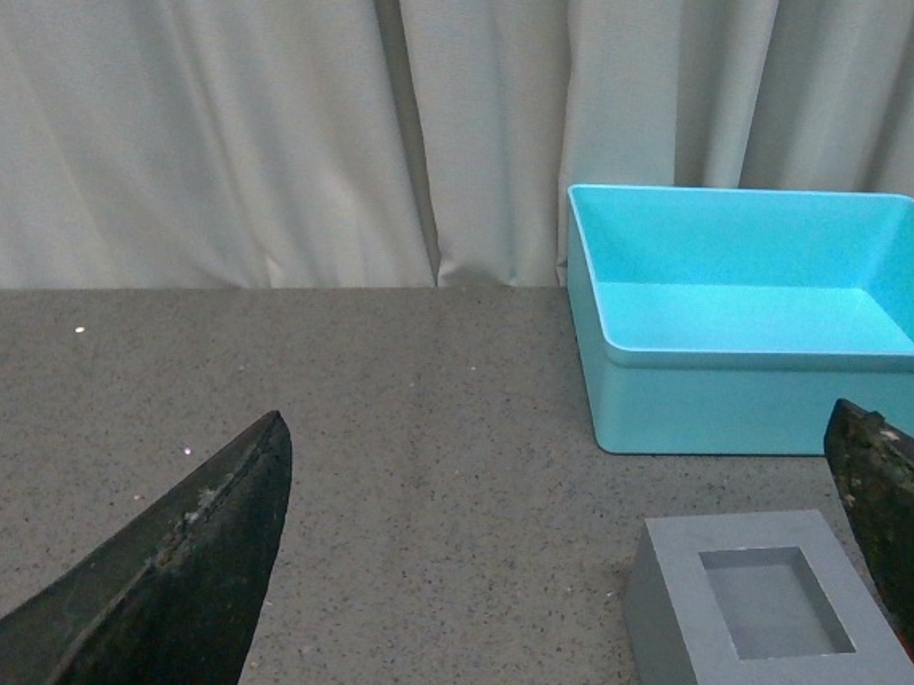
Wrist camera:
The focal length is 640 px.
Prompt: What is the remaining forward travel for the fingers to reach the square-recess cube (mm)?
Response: 103

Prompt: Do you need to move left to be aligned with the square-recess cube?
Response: no

